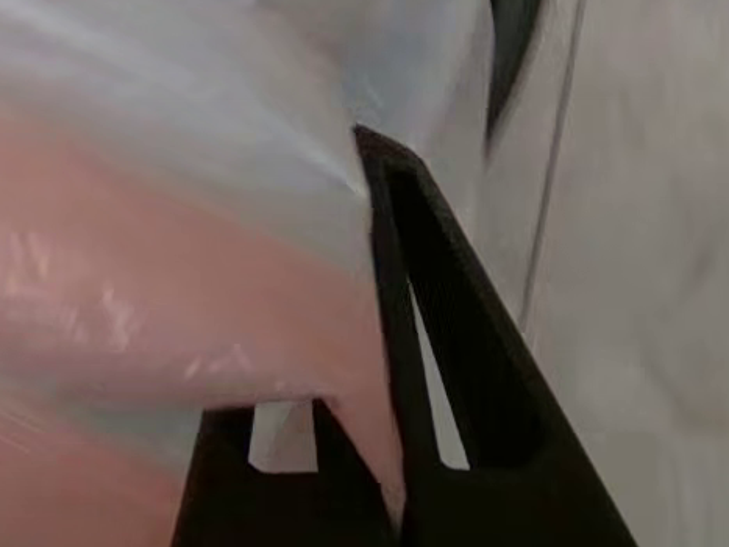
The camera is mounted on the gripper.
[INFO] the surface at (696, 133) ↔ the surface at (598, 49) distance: 58 millimeters
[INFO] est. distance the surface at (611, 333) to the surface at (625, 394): 28 millimeters
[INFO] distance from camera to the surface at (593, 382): 471 millimeters
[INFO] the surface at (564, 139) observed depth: 469 millimeters
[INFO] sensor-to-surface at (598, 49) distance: 467 millimeters
